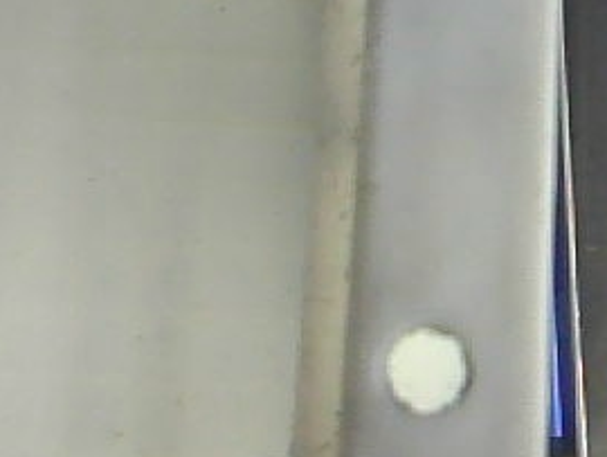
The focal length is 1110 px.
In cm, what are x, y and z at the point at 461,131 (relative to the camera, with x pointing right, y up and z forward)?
(1.2, 0.7, 8.1)

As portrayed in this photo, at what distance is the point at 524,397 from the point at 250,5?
0.222 meters

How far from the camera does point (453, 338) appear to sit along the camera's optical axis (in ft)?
0.257

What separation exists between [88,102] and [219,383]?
8.2 cm

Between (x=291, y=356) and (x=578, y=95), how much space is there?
114 millimetres

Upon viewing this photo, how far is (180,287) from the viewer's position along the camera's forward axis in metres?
0.287

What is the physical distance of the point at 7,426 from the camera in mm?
294

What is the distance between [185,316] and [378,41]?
21.0cm

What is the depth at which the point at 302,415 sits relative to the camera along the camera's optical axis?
85 millimetres

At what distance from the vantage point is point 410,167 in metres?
0.081

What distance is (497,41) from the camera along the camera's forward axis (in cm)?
8.2

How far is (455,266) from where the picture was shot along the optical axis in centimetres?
7.9

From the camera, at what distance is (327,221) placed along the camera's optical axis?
86 millimetres

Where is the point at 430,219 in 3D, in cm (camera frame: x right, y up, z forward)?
(0.9, 0.1, 8.0)

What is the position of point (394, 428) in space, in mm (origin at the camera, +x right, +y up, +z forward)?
(7, -14, 79)

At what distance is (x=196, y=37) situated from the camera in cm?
29.2

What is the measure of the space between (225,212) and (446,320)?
0.684ft
